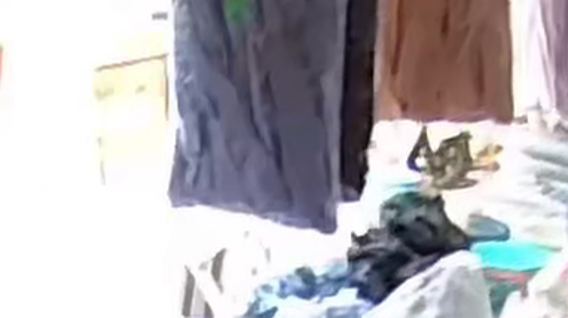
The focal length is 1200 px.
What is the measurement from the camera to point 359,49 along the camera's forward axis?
3.223 ft

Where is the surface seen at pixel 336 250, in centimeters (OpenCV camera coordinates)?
(13.1, 22.7, 297.2)

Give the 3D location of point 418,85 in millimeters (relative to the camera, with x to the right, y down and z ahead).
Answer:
(145, -79, 1298)

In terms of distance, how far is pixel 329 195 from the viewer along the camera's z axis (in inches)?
37.92

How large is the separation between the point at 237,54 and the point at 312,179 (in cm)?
11.7

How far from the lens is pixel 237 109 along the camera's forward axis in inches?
38.28

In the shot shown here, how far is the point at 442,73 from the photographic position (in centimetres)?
129.8

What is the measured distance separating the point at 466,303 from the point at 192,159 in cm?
86.0

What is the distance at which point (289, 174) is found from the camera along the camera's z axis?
3.162 ft

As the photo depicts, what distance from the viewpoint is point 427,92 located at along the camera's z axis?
1.305 m

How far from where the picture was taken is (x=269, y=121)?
96.2 centimetres

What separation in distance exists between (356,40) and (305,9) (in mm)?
61

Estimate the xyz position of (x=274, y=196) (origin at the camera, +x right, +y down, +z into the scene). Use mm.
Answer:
(-8, 31, 972)

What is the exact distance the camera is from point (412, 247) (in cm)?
265.9

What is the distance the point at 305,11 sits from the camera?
0.934m
